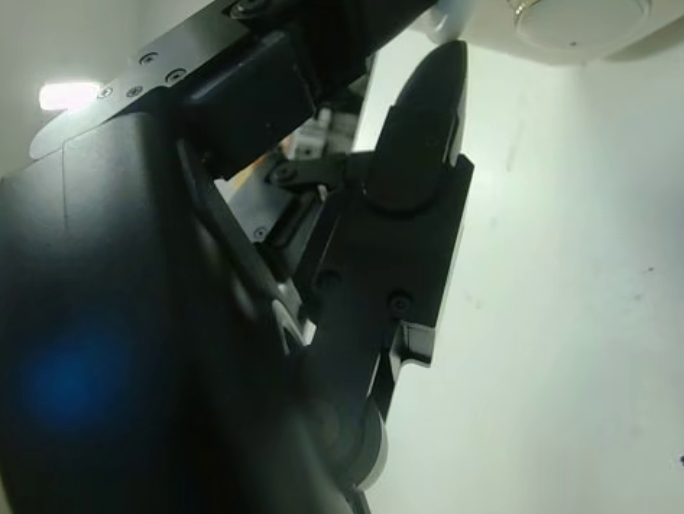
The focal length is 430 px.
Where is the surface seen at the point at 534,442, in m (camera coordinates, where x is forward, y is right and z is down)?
(0.147, 0.062, 0.059)

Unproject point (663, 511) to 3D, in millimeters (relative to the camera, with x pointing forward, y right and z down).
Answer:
(110, 76, 60)

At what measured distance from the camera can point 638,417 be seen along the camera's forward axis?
11.8 cm

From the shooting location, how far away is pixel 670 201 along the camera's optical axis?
0.386ft

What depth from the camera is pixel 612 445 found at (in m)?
0.12

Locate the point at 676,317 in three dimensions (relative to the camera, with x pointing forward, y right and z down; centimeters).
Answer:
(11.3, 8.2, 1.5)

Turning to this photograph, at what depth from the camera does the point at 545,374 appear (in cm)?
14.6

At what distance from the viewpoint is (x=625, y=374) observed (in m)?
0.12

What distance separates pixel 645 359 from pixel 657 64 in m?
0.08

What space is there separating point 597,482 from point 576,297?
5.1 centimetres

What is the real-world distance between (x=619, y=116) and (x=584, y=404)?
87 mm

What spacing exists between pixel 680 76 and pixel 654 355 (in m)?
0.07

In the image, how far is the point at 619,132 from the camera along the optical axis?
0.13 m

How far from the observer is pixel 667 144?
0.12 m

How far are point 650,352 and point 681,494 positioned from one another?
3.2 centimetres

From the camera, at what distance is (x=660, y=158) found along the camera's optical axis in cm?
12.1

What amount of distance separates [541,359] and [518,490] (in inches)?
1.72

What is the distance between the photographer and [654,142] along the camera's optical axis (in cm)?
12.3
